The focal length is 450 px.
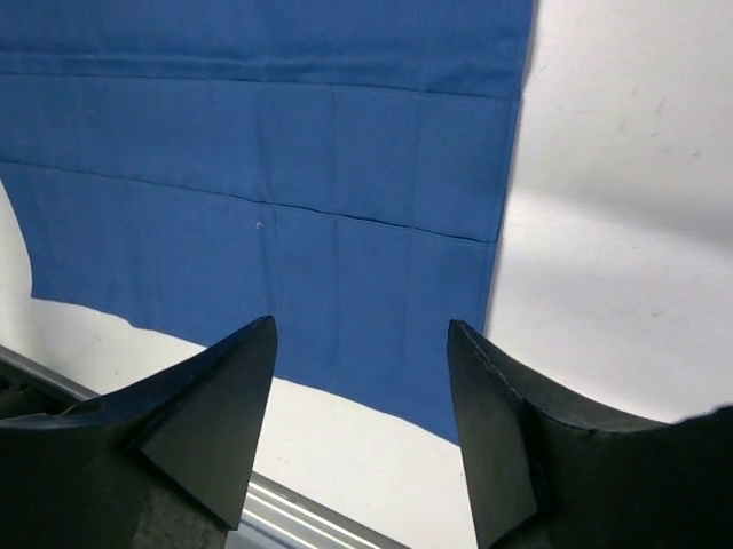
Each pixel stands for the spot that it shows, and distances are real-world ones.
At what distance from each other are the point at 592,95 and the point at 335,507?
1.146 ft

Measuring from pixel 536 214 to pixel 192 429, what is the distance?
17.0 cm

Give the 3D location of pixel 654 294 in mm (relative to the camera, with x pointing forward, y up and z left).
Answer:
(197, -10, -123)

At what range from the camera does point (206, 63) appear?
24.6 cm

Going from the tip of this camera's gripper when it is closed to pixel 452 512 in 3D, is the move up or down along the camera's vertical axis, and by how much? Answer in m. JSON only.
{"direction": "down", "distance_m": 0.149}

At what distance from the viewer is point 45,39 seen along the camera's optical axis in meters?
0.292

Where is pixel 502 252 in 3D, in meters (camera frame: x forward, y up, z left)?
(0.219, 0.010, -0.062)

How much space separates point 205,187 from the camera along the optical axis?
284mm

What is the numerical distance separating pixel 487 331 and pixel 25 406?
1.780 ft

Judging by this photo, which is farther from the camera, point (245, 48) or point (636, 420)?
point (245, 48)

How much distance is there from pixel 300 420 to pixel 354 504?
0.085 metres

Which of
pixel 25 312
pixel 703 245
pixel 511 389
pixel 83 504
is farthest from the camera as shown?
pixel 25 312

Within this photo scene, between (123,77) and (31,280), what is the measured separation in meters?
0.274

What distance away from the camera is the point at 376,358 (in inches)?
11.08

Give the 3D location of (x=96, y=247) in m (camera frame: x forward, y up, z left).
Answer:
(0.363, 0.020, 0.227)

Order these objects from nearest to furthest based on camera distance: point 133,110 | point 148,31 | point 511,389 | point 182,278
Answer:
point 511,389, point 148,31, point 133,110, point 182,278

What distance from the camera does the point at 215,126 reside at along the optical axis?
0.857ft

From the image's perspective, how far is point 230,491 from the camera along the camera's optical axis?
10.7 cm

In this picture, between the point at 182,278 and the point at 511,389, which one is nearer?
the point at 511,389

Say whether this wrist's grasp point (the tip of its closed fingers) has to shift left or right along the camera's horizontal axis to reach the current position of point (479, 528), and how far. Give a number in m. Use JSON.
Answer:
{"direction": "right", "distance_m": 0.029}

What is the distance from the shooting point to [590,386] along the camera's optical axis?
228mm

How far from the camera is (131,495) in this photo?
0.212 feet

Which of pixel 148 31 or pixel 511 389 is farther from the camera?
pixel 148 31

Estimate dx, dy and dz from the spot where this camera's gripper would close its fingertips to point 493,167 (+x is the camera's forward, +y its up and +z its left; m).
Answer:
(0.054, 0.066, -0.059)

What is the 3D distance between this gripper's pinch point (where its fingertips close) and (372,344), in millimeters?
131

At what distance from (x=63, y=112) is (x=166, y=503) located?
0.338m

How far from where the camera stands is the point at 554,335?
0.739 ft
